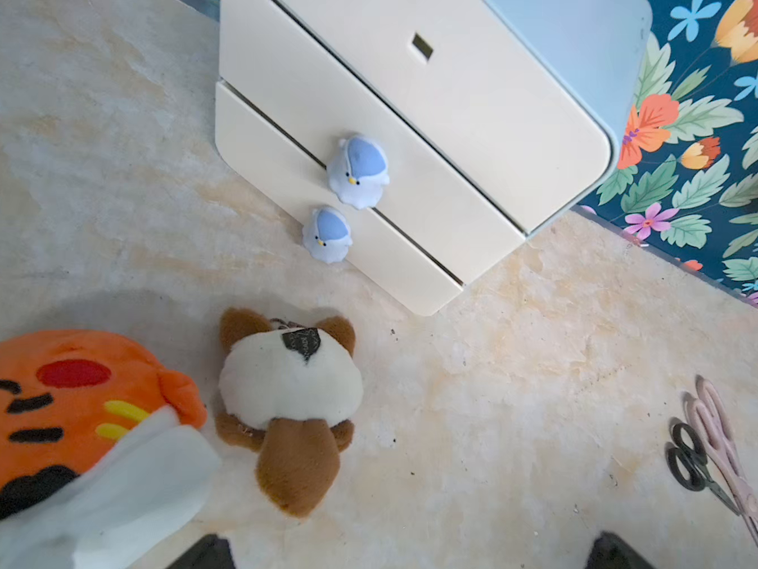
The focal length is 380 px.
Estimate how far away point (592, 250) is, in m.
0.41
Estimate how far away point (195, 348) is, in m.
0.21
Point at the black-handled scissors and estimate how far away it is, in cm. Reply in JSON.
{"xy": [687, 454], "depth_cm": 37.7}
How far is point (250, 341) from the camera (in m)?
0.19
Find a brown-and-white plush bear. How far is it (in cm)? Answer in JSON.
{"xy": [289, 376], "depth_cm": 18.8}
